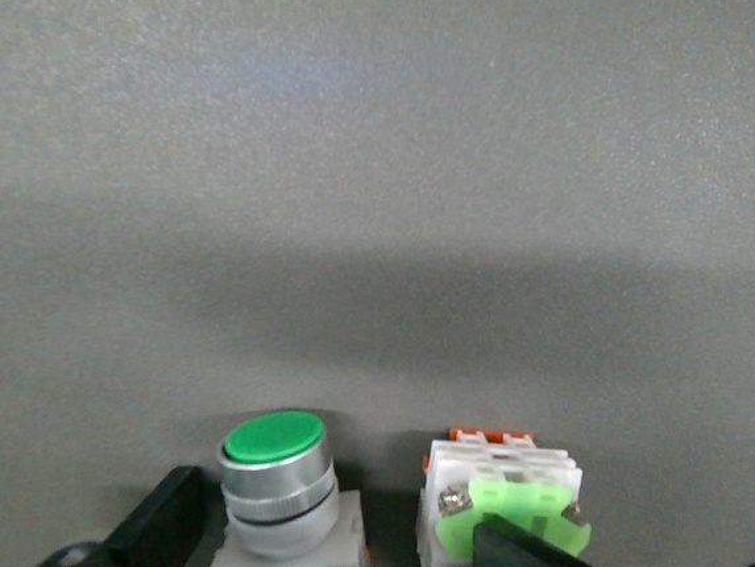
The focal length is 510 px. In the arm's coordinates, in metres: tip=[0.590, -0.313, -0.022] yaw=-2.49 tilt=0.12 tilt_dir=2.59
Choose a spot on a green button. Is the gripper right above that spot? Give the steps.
Green button: pixel (272, 441)
Where the gripper would land: (351, 499)
Error right in the image ≈ -0.017 m
Error up in the image ≈ 0.038 m
Image right, in the arm's axes = (cos(yaw), sin(yaw)) = (cos(-2.49), sin(-2.49)) = (-0.795, -0.606)
Image up, in the arm's axes = (-sin(yaw), cos(yaw)) = (0.606, -0.795)
Move = error right × image right + error up × image up = -0.017 × (-0.795, -0.606) + 0.038 × (0.606, -0.795) = (0.037, -0.020) m
Goal = tip + move = (0.590, -0.313) + (0.037, -0.020) = (0.627, -0.333) m
Distance to move = √(0.037² + (-0.020)²) = 0.042 m
Lined up (within 0.02 m)? 0.042 ≥ 0.02, so no
